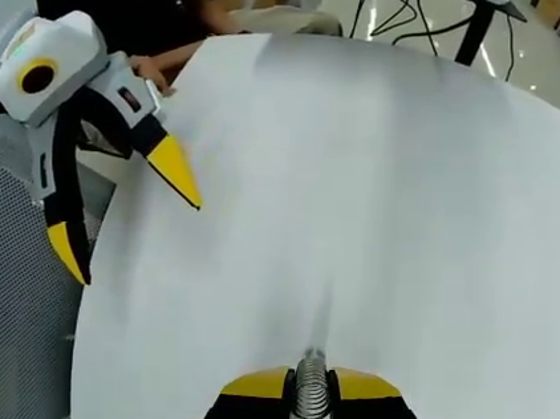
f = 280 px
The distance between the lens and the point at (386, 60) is 31 cm.
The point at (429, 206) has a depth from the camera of 22 cm.
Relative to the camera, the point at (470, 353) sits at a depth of 17 cm.
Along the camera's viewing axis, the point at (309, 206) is 24 cm out.
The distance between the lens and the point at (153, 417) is 17 cm.
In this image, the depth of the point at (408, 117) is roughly 27 cm.
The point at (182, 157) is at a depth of 16 cm.
